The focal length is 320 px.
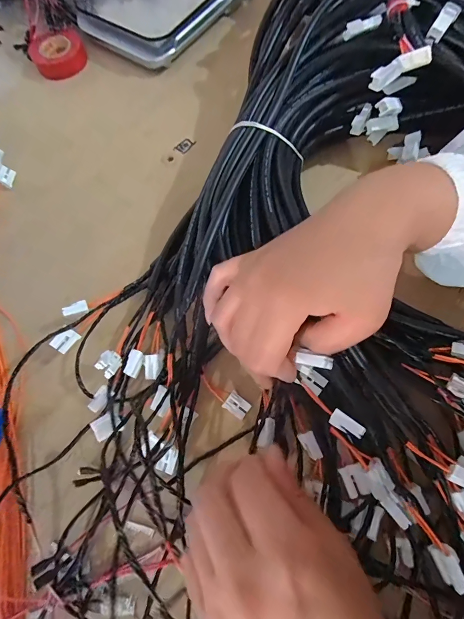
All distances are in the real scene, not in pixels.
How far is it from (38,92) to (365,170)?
377mm

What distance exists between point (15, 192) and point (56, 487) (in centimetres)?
27.9

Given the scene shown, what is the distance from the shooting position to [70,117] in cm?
35.9

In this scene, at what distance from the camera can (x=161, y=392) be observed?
23.6cm

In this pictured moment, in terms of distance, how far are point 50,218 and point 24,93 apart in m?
0.181

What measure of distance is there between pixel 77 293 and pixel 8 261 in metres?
0.073

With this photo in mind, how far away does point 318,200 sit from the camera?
32.4 centimetres

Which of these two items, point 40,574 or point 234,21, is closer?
point 40,574

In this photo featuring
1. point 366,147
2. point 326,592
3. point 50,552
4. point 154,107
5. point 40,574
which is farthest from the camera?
point 154,107

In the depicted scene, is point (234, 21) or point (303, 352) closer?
point (303, 352)

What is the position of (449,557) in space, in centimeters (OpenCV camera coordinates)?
(11.7, 13.3, 17.4)

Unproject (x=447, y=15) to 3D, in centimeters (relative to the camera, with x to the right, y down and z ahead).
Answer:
(16.0, -21.8, 24.1)

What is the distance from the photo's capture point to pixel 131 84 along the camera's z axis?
376 mm

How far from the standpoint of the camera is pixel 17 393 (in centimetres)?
25.0

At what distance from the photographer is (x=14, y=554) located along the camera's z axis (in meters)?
0.210

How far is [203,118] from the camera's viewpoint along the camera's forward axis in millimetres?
349

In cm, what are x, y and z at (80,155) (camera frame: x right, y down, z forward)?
(-16.1, -16.3, 34.4)

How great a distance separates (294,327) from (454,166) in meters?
0.135

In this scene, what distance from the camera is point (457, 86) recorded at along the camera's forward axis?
0.844 ft

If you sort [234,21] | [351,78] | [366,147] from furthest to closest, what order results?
[234,21]
[366,147]
[351,78]

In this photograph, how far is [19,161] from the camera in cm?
34.2

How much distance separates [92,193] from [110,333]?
0.152 meters
